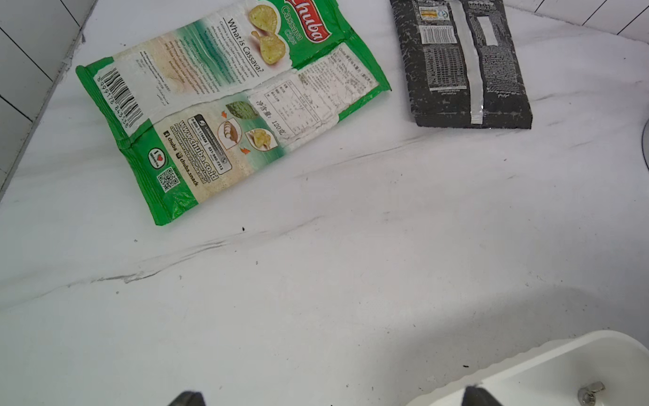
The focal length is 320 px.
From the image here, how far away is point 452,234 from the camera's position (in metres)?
0.345

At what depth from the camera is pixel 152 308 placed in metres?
0.281

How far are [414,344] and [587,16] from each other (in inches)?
18.98

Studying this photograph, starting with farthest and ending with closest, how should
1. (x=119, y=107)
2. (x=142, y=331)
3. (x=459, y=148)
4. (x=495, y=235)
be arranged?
(x=459, y=148) → (x=495, y=235) → (x=119, y=107) → (x=142, y=331)

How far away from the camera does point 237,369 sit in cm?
27.6

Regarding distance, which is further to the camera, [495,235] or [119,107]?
[495,235]

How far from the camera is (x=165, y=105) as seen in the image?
0.313m

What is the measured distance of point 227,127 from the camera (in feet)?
1.058

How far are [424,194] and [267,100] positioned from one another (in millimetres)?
197

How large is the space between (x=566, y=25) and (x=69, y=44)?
64.5cm

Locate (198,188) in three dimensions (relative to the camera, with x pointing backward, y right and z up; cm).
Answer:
(-30.2, -12.1, 1.2)

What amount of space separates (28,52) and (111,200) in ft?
0.588

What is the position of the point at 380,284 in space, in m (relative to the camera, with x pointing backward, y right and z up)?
(-0.318, 0.056, -0.078)

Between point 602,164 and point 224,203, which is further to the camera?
point 602,164

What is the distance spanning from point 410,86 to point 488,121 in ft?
0.330

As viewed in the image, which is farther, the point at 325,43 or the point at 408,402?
the point at 325,43

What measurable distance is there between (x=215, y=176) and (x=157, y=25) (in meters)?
0.195

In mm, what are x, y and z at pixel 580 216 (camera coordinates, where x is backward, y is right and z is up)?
(-374, 297, -16)

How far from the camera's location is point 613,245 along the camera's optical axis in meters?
0.369

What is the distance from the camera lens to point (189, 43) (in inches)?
13.68

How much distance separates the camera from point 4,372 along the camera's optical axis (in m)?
0.250

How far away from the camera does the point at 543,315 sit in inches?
13.10

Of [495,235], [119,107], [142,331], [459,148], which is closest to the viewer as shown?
[142,331]
